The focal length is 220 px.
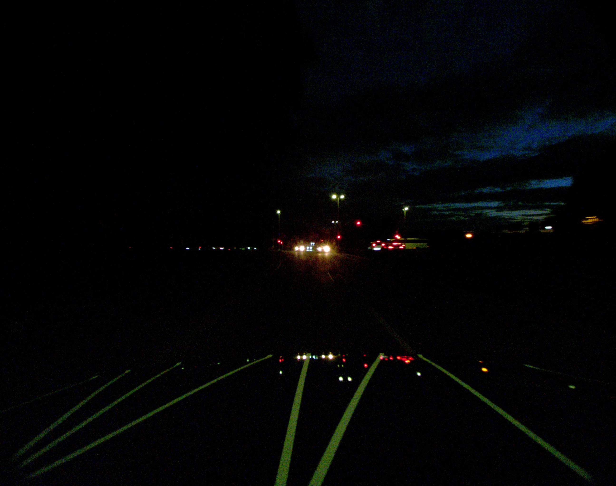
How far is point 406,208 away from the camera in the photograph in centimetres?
5845

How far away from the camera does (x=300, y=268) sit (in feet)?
47.4

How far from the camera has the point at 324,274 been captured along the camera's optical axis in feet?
35.8

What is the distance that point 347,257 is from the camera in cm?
2160

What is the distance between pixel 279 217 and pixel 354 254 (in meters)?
42.8

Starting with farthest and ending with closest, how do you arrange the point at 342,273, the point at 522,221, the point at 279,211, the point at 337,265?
the point at 522,221 → the point at 279,211 → the point at 337,265 → the point at 342,273

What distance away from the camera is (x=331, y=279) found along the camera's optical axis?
31.6 feet

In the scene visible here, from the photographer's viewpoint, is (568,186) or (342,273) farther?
(568,186)

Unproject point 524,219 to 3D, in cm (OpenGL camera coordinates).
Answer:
(6543, 781, -6568)

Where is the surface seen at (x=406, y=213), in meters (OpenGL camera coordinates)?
(26.28, 8.68, -58.46)

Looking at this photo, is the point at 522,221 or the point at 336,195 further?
the point at 522,221

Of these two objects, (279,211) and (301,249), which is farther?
(279,211)

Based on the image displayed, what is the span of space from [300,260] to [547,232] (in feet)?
148

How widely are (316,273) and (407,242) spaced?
5937cm

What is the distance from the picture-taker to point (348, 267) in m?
13.3

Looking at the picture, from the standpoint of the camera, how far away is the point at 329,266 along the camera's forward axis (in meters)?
14.0

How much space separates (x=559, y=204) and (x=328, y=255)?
3703 centimetres

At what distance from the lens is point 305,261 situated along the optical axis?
1892cm

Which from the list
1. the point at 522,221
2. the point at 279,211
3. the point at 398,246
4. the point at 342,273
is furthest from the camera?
the point at 522,221

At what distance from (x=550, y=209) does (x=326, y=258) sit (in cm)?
3747

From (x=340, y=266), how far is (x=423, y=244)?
193 ft

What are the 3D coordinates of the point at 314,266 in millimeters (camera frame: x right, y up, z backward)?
(392, -1487, -15074)

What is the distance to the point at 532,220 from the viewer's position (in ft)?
210
